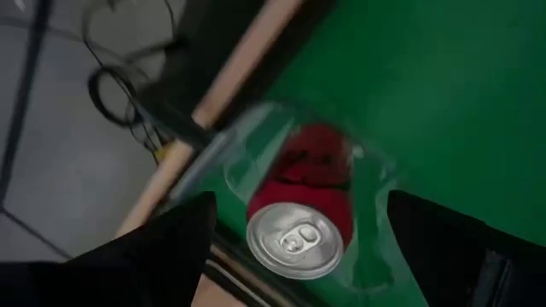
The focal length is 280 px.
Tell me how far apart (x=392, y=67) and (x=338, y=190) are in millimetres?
123

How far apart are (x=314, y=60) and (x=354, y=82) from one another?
3.8 cm

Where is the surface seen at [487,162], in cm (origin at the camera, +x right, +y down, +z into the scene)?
(17.6, 0.5, 22.6)

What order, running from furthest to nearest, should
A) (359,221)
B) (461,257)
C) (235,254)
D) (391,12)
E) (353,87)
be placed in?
(235,254) → (359,221) → (353,87) → (391,12) → (461,257)

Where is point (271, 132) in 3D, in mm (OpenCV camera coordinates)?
(-3, -23, 266)

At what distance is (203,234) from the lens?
9.2 cm

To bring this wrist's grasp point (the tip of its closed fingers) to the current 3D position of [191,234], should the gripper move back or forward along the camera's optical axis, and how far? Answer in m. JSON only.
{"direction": "back", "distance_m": 0.027}

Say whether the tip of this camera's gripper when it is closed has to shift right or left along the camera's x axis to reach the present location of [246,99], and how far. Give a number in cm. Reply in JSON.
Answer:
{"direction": "left", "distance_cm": 3.6}

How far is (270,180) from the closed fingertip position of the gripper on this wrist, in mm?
51

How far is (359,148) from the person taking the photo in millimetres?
250

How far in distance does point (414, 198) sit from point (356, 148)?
0.16m

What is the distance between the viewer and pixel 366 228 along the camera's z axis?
28.2 centimetres

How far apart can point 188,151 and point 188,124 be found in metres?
0.04

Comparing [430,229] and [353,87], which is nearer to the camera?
[430,229]

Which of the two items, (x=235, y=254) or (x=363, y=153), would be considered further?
(x=235, y=254)

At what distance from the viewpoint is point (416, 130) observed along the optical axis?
231mm

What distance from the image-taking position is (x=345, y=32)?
0.21 meters

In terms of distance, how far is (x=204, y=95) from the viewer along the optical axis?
0.814ft

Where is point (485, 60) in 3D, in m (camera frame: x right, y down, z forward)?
(0.153, -0.069, 0.198)

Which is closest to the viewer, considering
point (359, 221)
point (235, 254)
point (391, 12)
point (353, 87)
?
point (391, 12)

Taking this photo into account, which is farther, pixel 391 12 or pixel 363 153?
pixel 363 153

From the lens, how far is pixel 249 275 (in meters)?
0.33

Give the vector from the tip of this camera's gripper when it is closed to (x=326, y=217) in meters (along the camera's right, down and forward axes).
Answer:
(0.015, 0.011, 0.025)

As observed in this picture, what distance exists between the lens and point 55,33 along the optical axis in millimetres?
1038

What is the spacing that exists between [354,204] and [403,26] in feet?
0.53

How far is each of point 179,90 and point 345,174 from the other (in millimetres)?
161

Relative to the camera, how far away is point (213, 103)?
0.25 m
